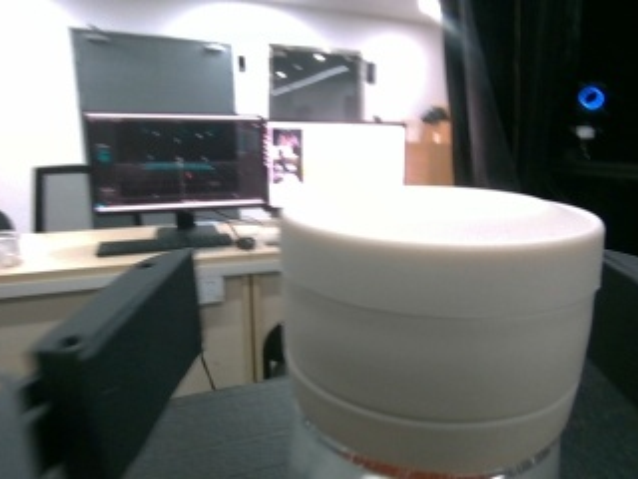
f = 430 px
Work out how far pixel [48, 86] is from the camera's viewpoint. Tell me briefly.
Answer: About 3.17 m from the camera.
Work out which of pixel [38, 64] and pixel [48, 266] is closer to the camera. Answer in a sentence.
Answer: Pixel [48, 266] is closer to the camera.
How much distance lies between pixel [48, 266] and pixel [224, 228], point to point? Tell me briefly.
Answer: Approximately 0.59 m.
